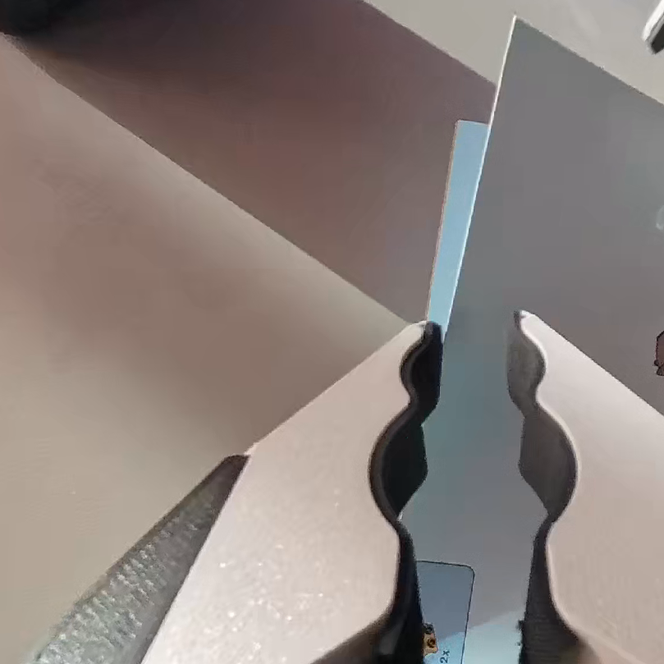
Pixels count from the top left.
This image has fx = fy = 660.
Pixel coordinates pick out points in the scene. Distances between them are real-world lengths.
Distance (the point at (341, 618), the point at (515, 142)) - 16.4 cm
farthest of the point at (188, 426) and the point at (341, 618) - the point at (188, 426)
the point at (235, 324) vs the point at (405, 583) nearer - the point at (405, 583)
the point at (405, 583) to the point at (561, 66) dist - 18.3 cm
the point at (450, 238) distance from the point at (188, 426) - 8.9 cm
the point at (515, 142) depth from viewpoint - 19.7 cm
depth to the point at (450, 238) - 19.3 cm
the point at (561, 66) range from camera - 20.4 cm
